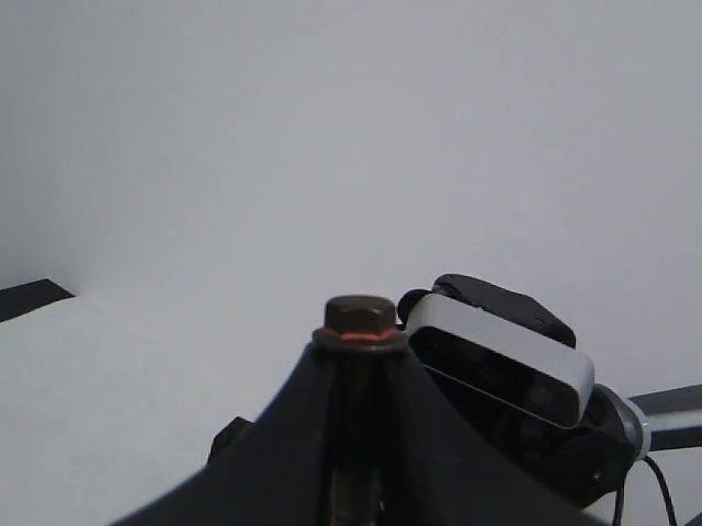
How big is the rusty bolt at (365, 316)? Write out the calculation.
Physical size ≈ 1.4 cm
Edges: (325, 316), (395, 316)
Apparent size = 395 − 325 = 70 px
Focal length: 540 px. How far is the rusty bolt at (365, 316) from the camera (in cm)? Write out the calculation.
Distance = focal length × physical size / apparent size = 540 × 1.4 / 70 = 10.8 cm
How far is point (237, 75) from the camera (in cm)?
70.5
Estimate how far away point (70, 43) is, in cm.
73.9
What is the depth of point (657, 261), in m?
0.64
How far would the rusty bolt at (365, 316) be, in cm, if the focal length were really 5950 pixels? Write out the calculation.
Distance = focal length × physical size / apparent size = 5950 × 1.4 / 70 = 119.0 cm
